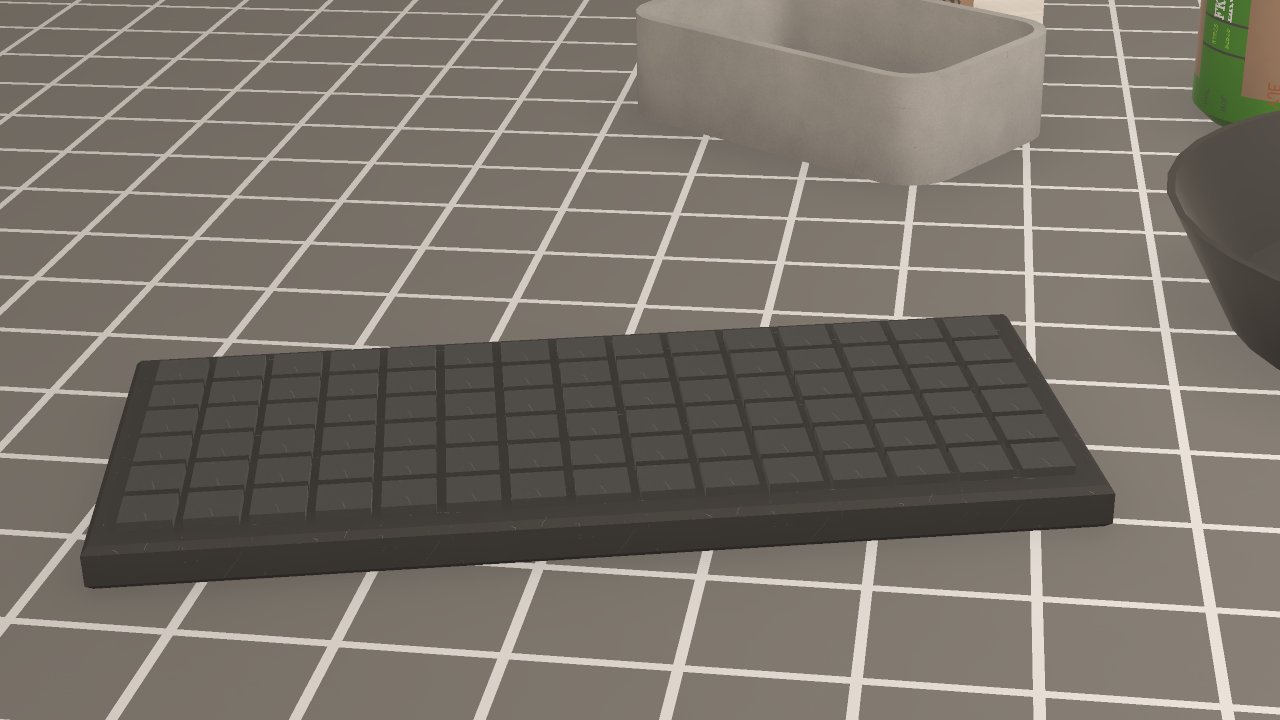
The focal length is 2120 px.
Who is nearer to the camera, the tray at <844, 95> or the spot at pixel <327, 480>?
=> the spot at pixel <327, 480>
the depth at the keyboard at <584, 451>?
=> around 0.644 m
depth check: the spot at pixel <1011, 499> beyond the spot at pixel <233, 232>?
=> no
